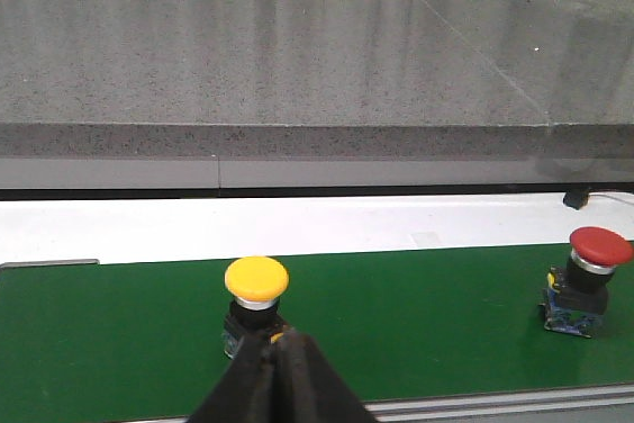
1. To pick up the yellow button at pixel (253, 278), how wide is it across? Roughly is fine.
Best guess: 39 millimeters.
2. Depth to the yellow button at pixel (253, 278), please. Roughly is fine.
It's about 340 millimeters away.
